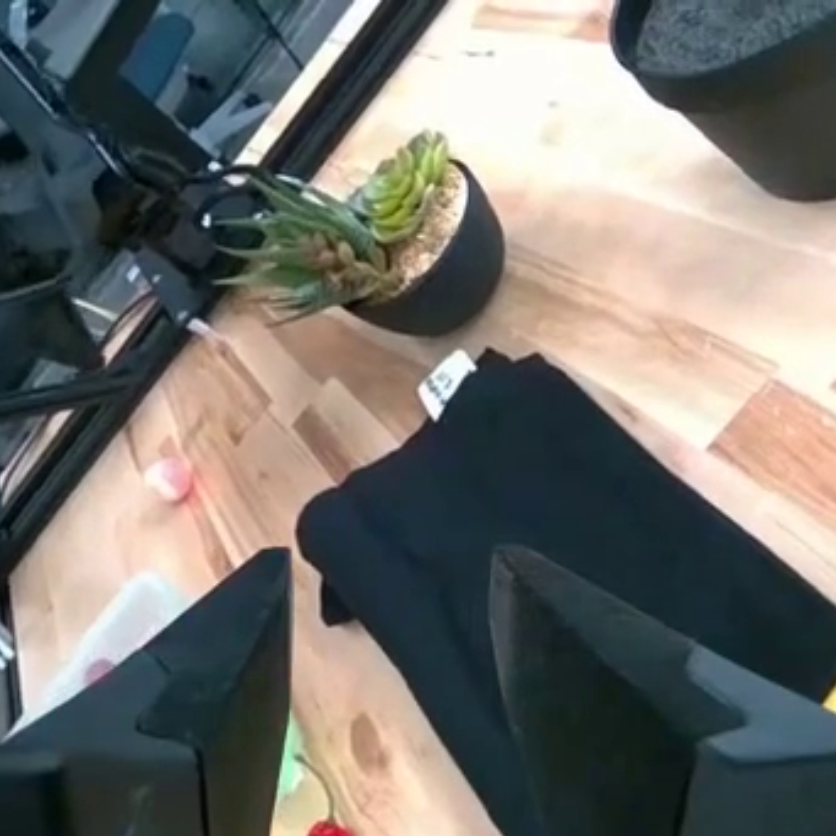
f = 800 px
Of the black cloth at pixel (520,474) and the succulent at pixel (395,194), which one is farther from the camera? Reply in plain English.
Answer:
Between the black cloth at pixel (520,474) and the succulent at pixel (395,194), the one that lies farther from the camera is the succulent.
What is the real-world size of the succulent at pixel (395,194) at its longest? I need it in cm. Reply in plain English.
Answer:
Measured end to end, the succulent at pixel (395,194) is approximately 6.2 cm.
